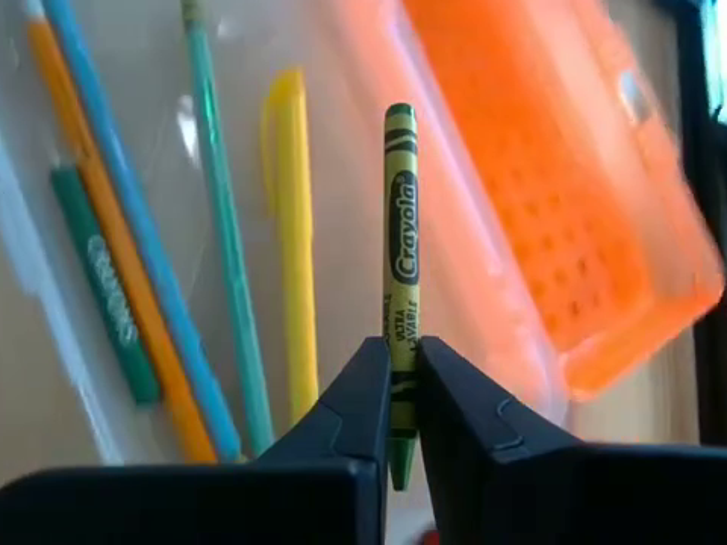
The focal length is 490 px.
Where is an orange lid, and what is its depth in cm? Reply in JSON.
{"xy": [547, 197], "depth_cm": 22.1}
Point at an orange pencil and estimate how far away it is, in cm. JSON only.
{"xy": [112, 241], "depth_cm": 14.9}
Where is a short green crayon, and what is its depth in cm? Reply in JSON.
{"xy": [105, 309], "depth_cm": 14.4}
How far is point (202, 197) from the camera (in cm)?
16.5
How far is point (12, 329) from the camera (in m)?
0.134
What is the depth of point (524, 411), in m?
0.069
